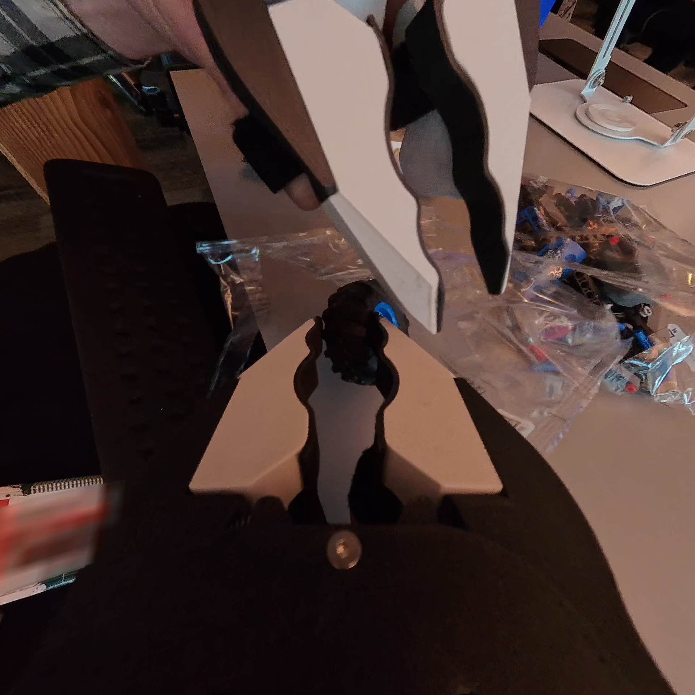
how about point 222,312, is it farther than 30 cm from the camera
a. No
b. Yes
a. No

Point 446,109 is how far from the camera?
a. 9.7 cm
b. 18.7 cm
a. 9.7 cm

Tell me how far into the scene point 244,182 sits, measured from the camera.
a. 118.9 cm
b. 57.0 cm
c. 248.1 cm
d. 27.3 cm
d. 27.3 cm

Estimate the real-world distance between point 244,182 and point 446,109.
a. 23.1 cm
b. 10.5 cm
a. 23.1 cm

